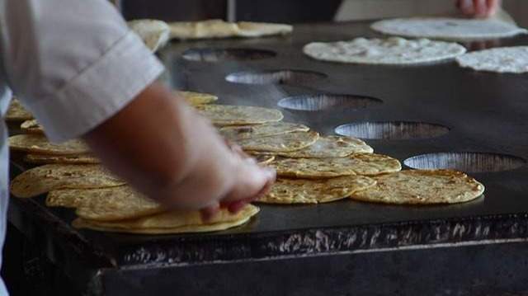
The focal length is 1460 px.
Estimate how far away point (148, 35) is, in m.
2.726
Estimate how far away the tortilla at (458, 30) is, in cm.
291.9
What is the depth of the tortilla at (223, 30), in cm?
288.6
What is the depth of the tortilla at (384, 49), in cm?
263.2
